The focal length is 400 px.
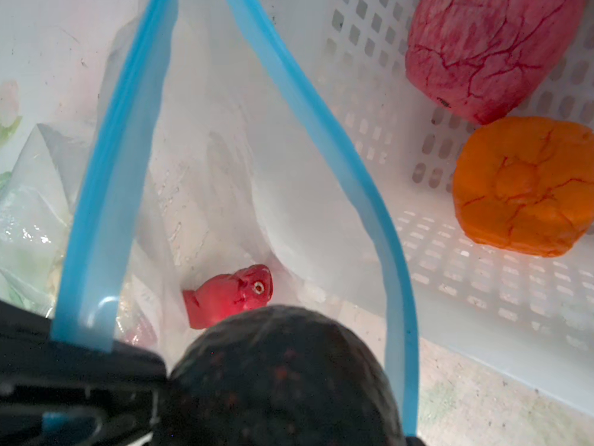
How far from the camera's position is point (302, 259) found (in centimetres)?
16.0

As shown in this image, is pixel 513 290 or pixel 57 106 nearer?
pixel 513 290

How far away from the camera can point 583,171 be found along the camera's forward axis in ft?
0.54

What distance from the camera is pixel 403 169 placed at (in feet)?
0.79

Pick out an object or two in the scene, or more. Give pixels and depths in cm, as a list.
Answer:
- pink bumpy ball (495,31): 16.3 cm

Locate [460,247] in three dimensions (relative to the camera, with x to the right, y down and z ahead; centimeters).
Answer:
(7.7, 1.1, 19.3)

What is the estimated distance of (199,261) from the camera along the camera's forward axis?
0.31 m

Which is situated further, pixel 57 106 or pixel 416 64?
pixel 57 106

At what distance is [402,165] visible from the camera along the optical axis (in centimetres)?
24.1

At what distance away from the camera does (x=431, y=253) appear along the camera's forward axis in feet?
0.59

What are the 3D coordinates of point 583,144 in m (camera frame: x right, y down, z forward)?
(0.112, -0.029, 0.164)

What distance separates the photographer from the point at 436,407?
0.24 meters

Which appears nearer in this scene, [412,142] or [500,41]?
[500,41]

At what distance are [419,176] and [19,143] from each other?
0.39 m

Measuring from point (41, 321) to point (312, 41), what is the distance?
0.13 metres

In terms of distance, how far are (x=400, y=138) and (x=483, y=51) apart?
0.246 ft

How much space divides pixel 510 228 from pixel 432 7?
0.09 meters

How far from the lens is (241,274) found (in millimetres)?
268
